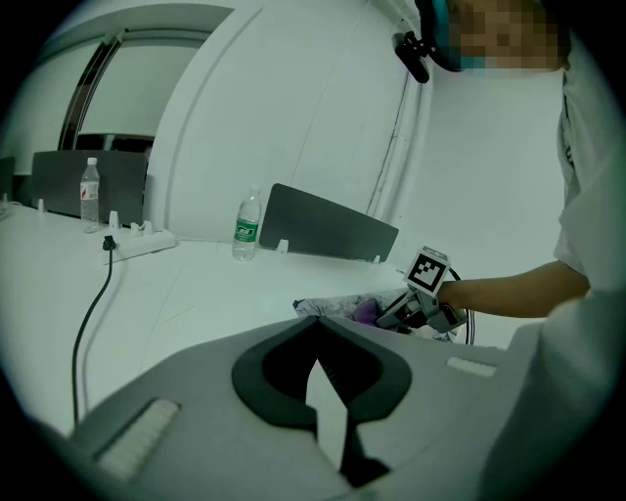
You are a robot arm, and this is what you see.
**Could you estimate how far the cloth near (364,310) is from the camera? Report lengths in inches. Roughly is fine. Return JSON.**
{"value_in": 12}

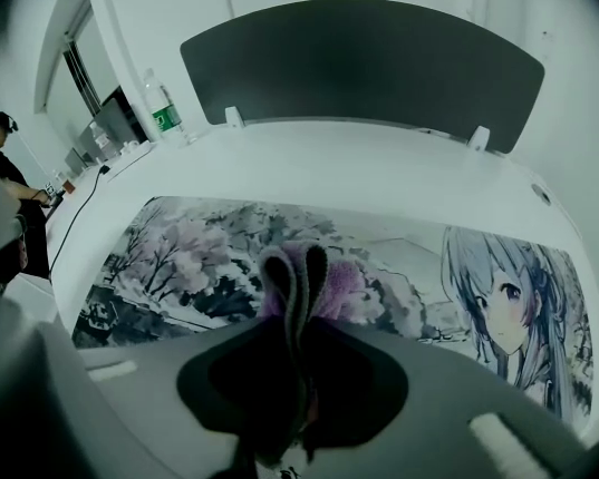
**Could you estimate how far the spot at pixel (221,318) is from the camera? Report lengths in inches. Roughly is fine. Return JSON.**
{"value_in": 5}

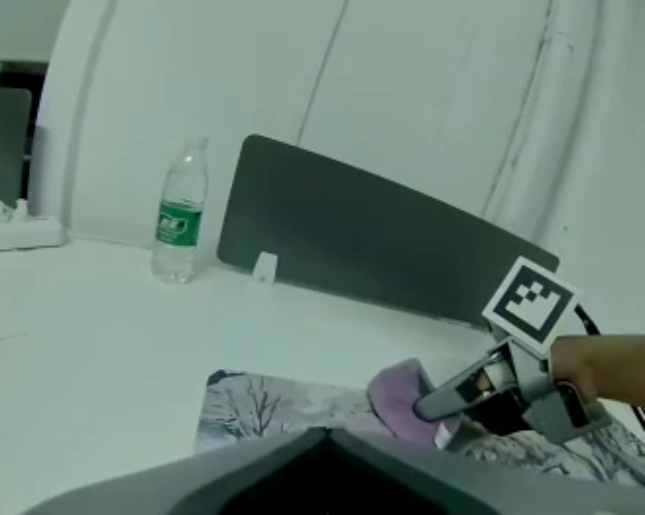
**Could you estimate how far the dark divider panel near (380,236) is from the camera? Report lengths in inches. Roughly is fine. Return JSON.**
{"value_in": 22}

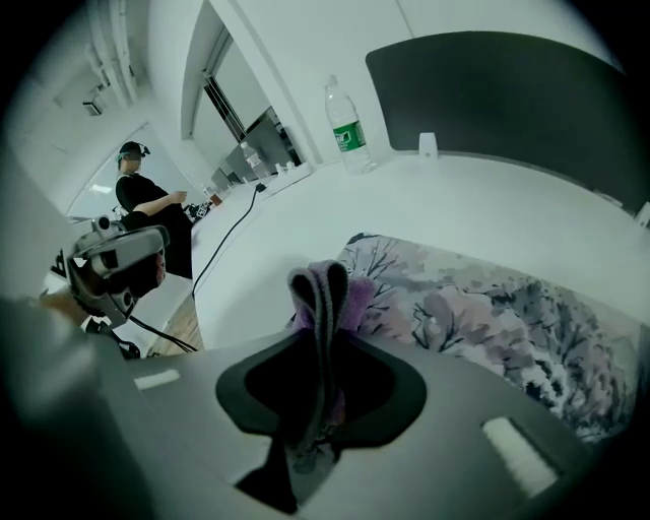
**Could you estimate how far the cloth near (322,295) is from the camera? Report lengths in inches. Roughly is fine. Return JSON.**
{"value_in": 4}

